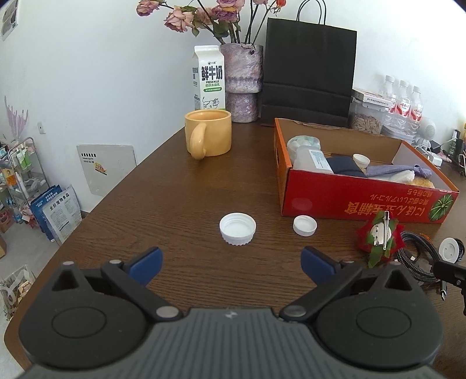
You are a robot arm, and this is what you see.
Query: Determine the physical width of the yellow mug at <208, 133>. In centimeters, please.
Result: ~9.4 cm
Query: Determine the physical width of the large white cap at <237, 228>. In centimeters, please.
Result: ~4.1 cm
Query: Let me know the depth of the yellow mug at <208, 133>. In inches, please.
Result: ~15.7 in
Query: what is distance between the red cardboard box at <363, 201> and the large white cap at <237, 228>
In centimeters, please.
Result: ~17.0 cm
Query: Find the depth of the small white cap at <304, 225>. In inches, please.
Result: ~10.1 in
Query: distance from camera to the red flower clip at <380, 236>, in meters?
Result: ~0.204 m
